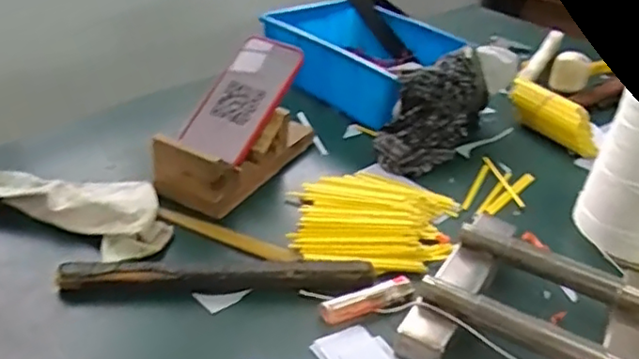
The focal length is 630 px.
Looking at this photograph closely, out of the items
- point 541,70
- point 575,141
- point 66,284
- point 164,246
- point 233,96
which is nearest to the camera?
point 66,284

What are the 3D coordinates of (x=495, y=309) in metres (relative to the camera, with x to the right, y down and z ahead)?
(0.137, 0.101, 0.488)

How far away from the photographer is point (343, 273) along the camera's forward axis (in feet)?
1.775

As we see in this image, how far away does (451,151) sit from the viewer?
0.758 meters

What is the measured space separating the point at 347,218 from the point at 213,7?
3.556ft

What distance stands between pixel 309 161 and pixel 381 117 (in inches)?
5.14

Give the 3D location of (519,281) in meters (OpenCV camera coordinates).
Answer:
(0.180, 0.092, 0.566)

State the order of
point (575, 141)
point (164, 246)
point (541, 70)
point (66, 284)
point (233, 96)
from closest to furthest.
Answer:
point (66, 284)
point (164, 246)
point (233, 96)
point (575, 141)
point (541, 70)

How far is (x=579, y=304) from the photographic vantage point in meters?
0.562

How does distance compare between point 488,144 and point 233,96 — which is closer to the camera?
point 233,96

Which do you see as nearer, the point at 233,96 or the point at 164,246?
the point at 164,246

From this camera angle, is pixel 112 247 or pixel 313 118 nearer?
pixel 112 247

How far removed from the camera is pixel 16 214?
58.5 centimetres

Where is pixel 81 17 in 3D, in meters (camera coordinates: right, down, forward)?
(-0.525, -0.357, 1.387)

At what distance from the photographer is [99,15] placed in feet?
4.645

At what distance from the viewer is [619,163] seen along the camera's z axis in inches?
23.33

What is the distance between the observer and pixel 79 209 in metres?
0.572

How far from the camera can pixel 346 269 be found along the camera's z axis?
1.783 feet

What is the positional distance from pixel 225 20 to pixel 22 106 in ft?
1.735

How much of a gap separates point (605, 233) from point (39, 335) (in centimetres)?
51.4

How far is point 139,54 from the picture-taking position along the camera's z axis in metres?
1.539

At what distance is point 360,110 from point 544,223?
0.281 metres

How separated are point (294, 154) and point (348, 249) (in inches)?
7.27
